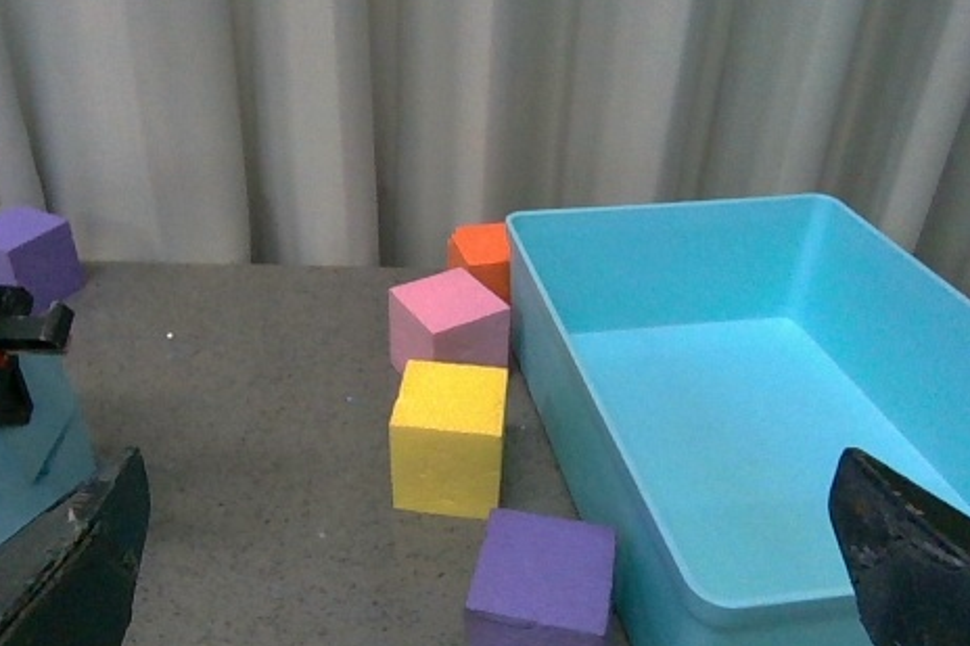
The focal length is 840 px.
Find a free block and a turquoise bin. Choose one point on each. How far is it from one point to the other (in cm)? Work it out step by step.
Free block: at (540, 592), depth ≈ 34.5 cm
Turquoise bin: at (711, 345), depth ≈ 60.9 cm
Gap in the image plane ≈ 18.8 cm
Depth gap = 60.9 - 34.5 = 26.4 cm
Straight-line distance = √(gap in the image plane² + depth gap²) = √(18.8² + 26.4²) = 32.4 cm
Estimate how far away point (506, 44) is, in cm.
63.4
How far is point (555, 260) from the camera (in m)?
0.593
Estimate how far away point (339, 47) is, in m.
0.627
